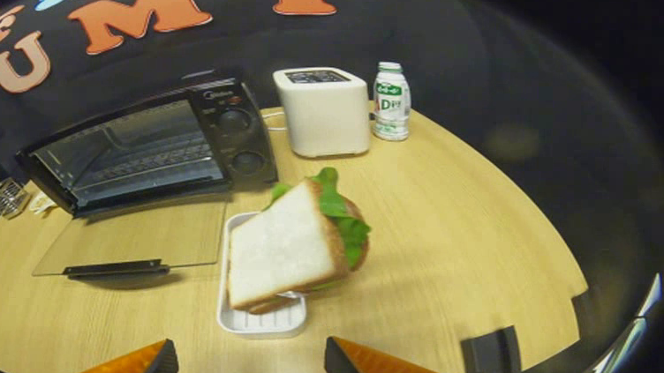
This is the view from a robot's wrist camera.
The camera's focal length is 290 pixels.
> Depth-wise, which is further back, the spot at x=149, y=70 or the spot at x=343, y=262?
the spot at x=149, y=70
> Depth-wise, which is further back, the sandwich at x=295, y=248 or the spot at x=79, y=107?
the spot at x=79, y=107
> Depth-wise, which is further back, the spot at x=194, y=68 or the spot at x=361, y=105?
the spot at x=194, y=68
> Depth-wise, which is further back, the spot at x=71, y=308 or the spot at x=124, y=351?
the spot at x=71, y=308
